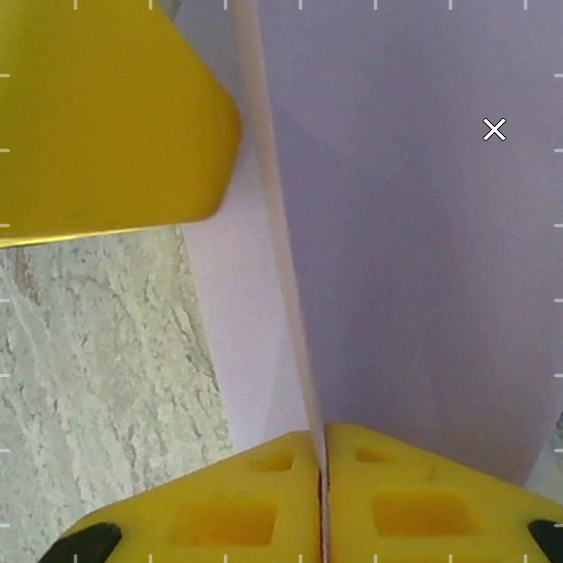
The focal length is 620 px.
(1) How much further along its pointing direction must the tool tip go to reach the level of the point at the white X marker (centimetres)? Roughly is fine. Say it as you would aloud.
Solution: Two centimetres
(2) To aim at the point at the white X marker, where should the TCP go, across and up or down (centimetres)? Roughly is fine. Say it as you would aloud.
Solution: Right: three centimetres, up: four centimetres
